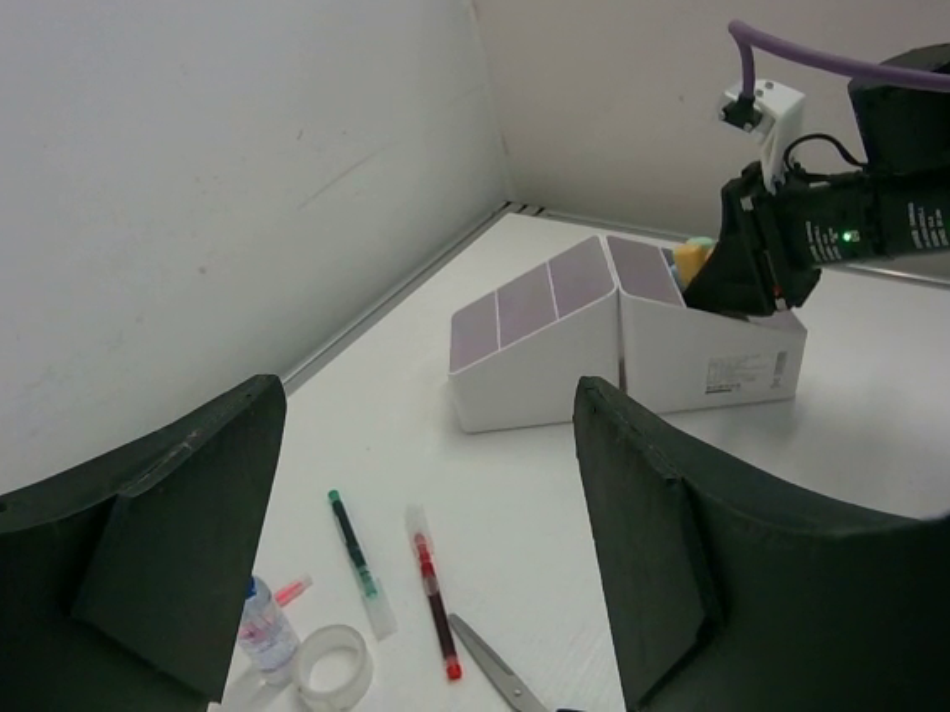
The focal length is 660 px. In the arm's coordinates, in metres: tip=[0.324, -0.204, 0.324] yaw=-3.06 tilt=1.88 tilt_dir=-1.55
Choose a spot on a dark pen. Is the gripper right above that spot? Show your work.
Dark pen: pixel (356, 558)
Going straight down, the gripper lands: below the image
Error right in the image: about -0.129 m
Error up in the image: about 0.201 m
Image right, in the arm's axes = (cos(yaw), sin(yaw)) = (cos(-3.06), sin(-3.06)) = (-0.997, -0.082)
Image up, in the arm's axes = (-sin(yaw), cos(yaw)) = (0.082, -0.997)
Move = error right * image right + error up * image up = -0.129 * (-0.997, -0.082) + 0.201 * (0.082, -0.997) = (0.145, -0.190) m
Goal = tip + move = (0.324, -0.204) + (0.145, -0.190) = (0.469, -0.394) m
Distance to move = sqrt(0.145^2 + (-0.190)^2) = 0.239 m
Lined up (within 0.02 m)? 0.239 >= 0.02, so no
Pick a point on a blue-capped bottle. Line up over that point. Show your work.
Blue-capped bottle: pixel (266, 628)
Going straight down, the gripper lands: below the image
Error right in the image: about -0.164 m
Error up in the image: about 0.119 m
Image right, in the arm's axes = (cos(yaw), sin(yaw)) = (cos(-3.06), sin(-3.06)) = (-0.997, -0.082)
Image up, in the arm's axes = (-sin(yaw), cos(yaw)) = (0.082, -0.997)
Move = error right * image right + error up * image up = -0.164 * (-0.997, -0.082) + 0.119 * (0.082, -0.997) = (0.173, -0.105) m
Goal = tip + move = (0.324, -0.204) + (0.173, -0.105) = (0.497, -0.309) m
Distance to move = sqrt(0.173^2 + (-0.105)^2) = 0.202 m
Already lined up (within 0.02 m)? 0.202 >= 0.02, so no
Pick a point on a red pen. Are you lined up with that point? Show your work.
Red pen: pixel (433, 605)
Going straight down, the gripper lands: below the image
Error right in the image: about -0.068 m
Error up in the image: about 0.157 m
Image right, in the arm's axes = (cos(yaw), sin(yaw)) = (cos(-3.06), sin(-3.06)) = (-0.997, -0.082)
Image up, in the arm's axes = (-sin(yaw), cos(yaw)) = (0.082, -0.997)
Move = error right * image right + error up * image up = -0.068 * (-0.997, -0.082) + 0.157 * (0.082, -0.997) = (0.081, -0.151) m
Goal = tip + move = (0.324, -0.204) + (0.081, -0.151) = (0.405, -0.355) m
Distance to move = sqrt(0.081^2 + (-0.151)^2) = 0.171 m
Lined up (within 0.02 m)? 0.171 >= 0.02, so no
